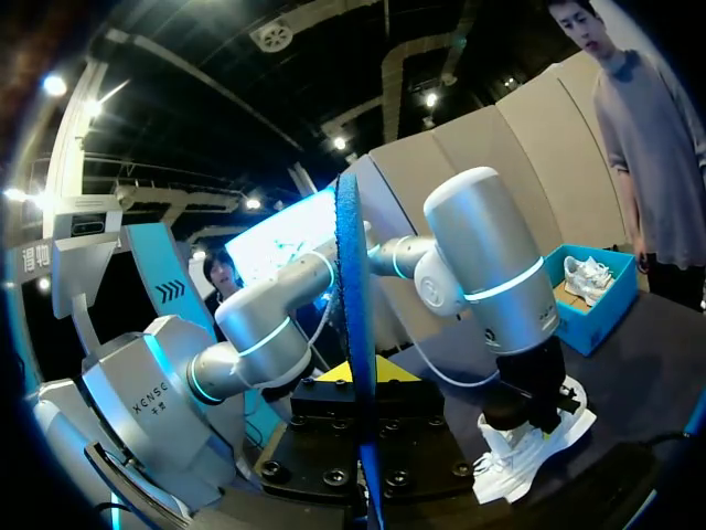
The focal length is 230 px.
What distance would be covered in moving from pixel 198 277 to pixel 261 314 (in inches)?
100.89

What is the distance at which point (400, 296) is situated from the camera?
83.94 inches

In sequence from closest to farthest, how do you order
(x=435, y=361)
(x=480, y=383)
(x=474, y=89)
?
(x=480, y=383) → (x=435, y=361) → (x=474, y=89)

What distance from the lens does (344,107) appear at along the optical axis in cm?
410.6

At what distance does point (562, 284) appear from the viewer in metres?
0.68

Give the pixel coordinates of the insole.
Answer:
(355, 366)

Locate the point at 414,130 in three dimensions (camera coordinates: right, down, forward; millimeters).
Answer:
(1080, -3344, 4727)

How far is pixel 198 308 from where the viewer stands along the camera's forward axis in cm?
202.0

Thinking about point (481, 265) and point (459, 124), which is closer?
point (481, 265)

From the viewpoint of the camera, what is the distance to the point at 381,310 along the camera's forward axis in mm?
2309

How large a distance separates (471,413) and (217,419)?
0.64m

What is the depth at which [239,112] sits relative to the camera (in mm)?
2931

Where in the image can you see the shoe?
(525, 448)

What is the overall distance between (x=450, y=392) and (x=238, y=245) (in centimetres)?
175.7

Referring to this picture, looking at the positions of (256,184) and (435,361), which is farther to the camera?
(256,184)

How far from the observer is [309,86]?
10.379 feet

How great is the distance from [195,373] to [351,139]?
589.4 centimetres

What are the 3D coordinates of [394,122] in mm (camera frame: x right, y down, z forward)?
(606, -3546, 4672)

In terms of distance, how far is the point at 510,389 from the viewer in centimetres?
20.8
